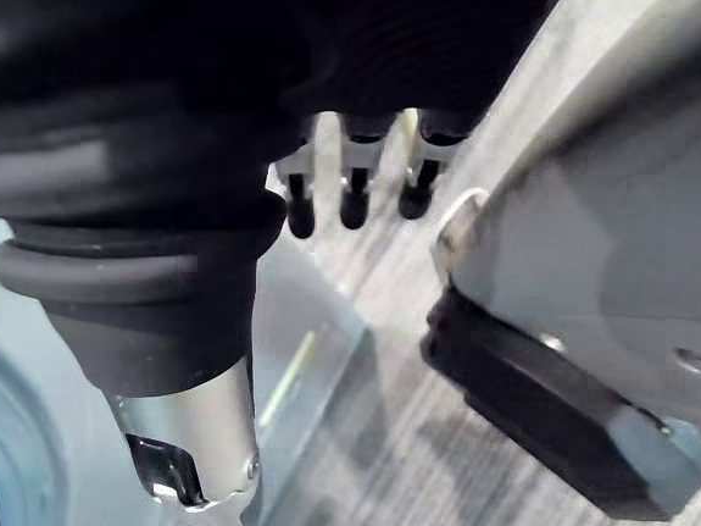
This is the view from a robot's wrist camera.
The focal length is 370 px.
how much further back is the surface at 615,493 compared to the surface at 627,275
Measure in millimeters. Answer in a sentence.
Depth-wise, the surface at 615,493 exceeds the surface at 627,275 by 34 millimeters.
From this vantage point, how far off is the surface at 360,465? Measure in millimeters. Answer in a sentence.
From the viewpoint of this photo, the surface at 360,465 is 395 millimeters away.
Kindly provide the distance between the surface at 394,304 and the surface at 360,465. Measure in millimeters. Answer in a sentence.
The direct distance between the surface at 394,304 and the surface at 360,465 works out to 186 millimeters.
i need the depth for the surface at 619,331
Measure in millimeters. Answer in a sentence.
From the viewpoint of this photo, the surface at 619,331 is 74 millimeters away.
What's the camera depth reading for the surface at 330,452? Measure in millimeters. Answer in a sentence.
Judging by eye, the surface at 330,452 is 410 millimeters from the camera.
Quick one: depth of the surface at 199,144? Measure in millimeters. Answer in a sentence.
The surface at 199,144 has a depth from the camera of 46 millimeters.
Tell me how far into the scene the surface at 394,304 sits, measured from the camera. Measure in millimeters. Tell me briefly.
The surface at 394,304 sits 450 millimeters from the camera.
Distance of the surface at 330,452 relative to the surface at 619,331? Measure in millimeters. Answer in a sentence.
Taking depth into account, the surface at 619,331 and the surface at 330,452 are 399 millimeters apart.
